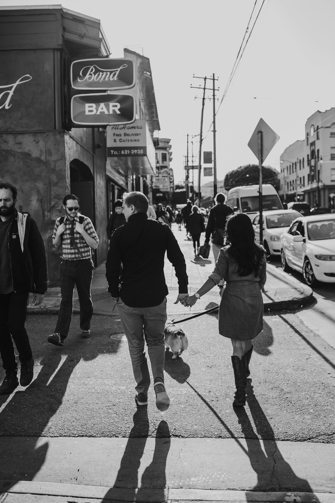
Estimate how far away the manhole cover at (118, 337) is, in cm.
632.4
